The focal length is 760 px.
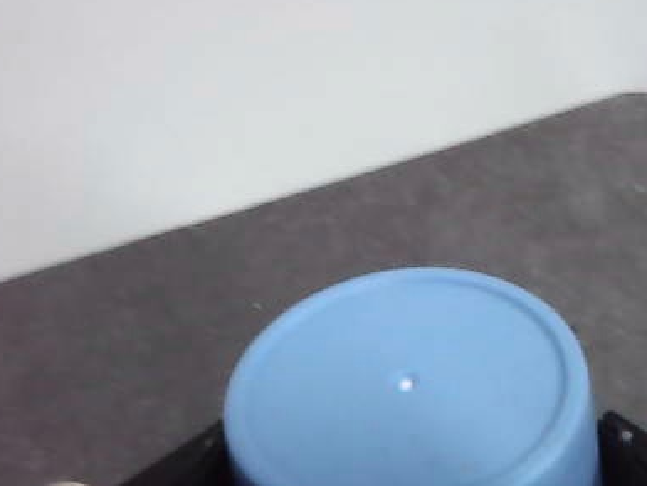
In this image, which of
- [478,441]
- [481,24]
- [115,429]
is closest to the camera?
[478,441]

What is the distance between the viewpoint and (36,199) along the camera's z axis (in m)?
0.60

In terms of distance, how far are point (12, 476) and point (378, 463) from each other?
413 mm

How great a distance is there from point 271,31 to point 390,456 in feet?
1.84

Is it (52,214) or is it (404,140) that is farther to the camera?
(404,140)

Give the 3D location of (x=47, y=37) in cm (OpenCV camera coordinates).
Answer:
(-18.4, -13.8, 55.5)

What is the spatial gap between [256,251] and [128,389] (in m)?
0.17

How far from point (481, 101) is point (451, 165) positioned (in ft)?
0.26

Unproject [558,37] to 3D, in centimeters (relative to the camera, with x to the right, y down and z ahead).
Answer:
(23.7, -20.7, 76.2)

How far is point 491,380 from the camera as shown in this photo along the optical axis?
0.11 metres

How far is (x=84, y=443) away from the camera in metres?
0.47

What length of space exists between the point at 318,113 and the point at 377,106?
0.194 ft

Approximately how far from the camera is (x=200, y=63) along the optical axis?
610mm

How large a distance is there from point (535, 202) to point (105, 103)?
35.9cm

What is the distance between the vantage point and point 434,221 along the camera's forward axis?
64.9 centimetres

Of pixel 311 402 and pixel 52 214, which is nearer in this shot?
pixel 311 402

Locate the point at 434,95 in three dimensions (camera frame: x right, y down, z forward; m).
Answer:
(0.105, -0.141, 0.726)

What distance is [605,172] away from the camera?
70.1cm

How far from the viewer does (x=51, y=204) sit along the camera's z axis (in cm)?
61.1

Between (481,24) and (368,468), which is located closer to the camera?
(368,468)

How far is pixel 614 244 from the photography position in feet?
1.97

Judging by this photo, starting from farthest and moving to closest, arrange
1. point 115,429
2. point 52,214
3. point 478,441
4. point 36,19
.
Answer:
1. point 52,214
2. point 36,19
3. point 115,429
4. point 478,441

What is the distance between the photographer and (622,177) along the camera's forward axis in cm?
69.3
